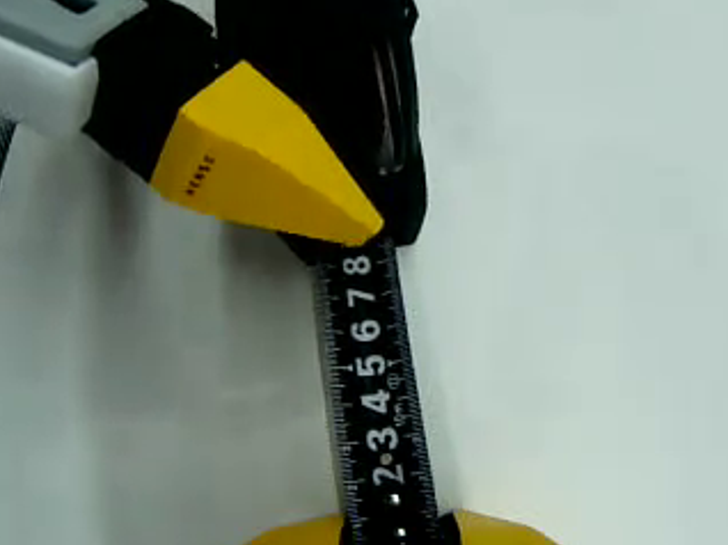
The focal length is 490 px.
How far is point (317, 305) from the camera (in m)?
0.13
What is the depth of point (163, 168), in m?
0.09
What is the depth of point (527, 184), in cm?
15.8
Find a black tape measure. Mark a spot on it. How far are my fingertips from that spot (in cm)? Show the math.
Where the fingertips would meet: at (419, 507), depth ≈ 12.5 cm
Black tape measure: at (376, 417), depth ≈ 11.9 cm
Forward = object depth − fingertip depth = 11.9 − 12.5 = -0.6 cm
Right of the fingertips ≈ -1.1 cm
Down from the fingertips ≈ -2.9 cm
Straight-line distance = √(forward² + right² + down²) = √((-0.6)² + (-1.1)² + (-2.9)²) = 3.2 cm
